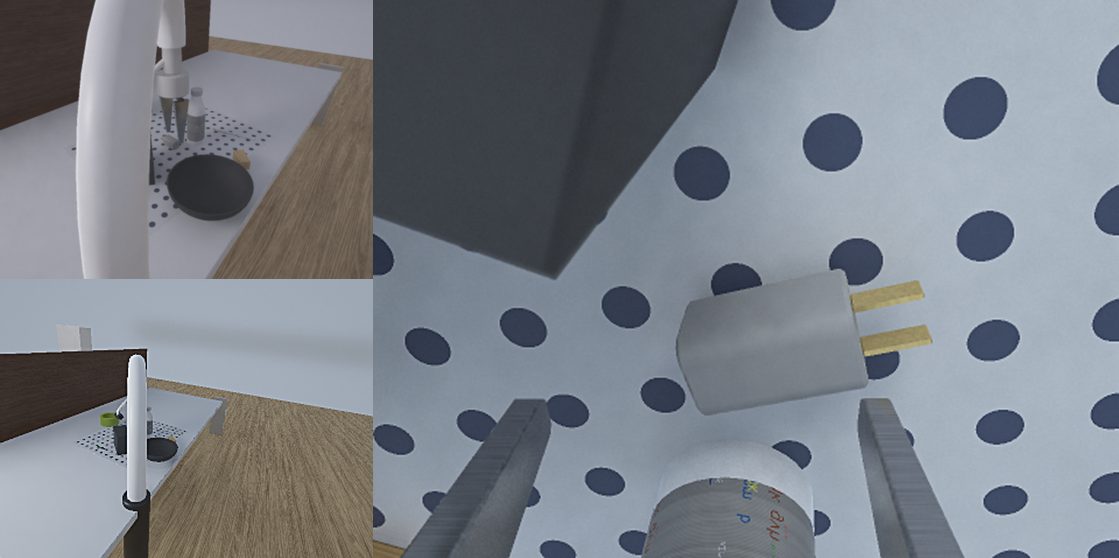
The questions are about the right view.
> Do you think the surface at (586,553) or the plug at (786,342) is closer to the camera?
That's the plug at (786,342).
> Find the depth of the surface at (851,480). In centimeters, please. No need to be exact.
18 cm.
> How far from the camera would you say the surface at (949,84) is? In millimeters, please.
The camera is 121 mm from the surface at (949,84).
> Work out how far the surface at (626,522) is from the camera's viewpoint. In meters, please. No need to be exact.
About 0.20 m.
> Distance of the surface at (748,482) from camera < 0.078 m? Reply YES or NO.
NO
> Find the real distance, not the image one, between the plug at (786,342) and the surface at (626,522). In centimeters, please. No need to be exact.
That's roughly 11 cm.
